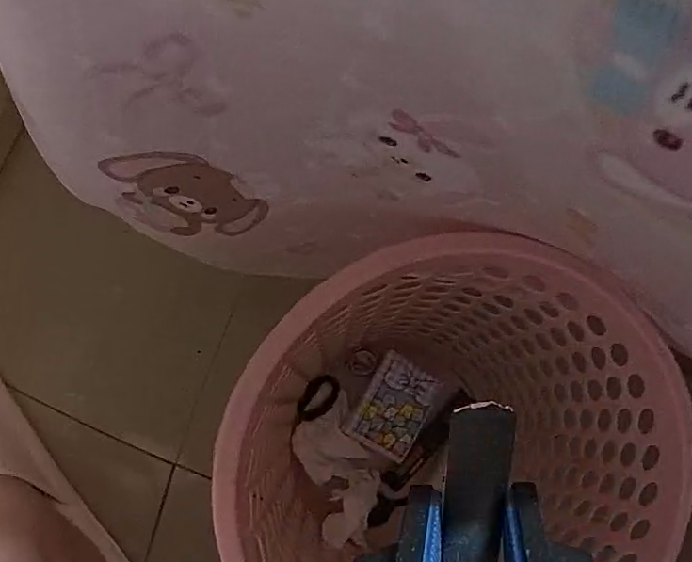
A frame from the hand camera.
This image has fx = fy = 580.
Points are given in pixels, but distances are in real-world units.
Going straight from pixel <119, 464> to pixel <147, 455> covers 26 mm.
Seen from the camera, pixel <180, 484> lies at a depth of 435 mm.
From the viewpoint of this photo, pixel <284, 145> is 198 mm away.
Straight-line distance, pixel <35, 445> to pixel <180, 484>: 125 mm.
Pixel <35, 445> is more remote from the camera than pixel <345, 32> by 294 mm.
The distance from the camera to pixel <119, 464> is 430 mm.
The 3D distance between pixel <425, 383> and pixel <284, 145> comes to 286 mm.
